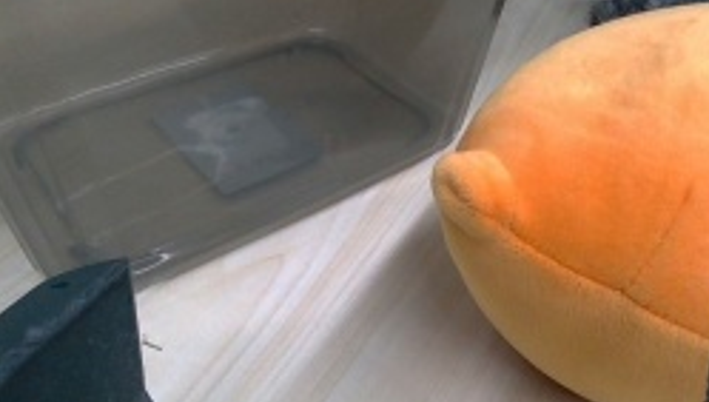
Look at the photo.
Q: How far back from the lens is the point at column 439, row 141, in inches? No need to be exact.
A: 11 inches
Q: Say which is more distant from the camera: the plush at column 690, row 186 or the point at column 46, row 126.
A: the point at column 46, row 126
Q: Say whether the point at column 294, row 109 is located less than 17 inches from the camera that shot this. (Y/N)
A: Y
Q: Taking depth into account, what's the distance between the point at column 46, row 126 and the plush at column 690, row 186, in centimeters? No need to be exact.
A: 16 centimeters
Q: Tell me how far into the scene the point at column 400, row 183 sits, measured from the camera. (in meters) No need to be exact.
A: 0.27 meters
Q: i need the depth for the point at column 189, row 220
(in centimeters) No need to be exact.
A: 21 centimeters
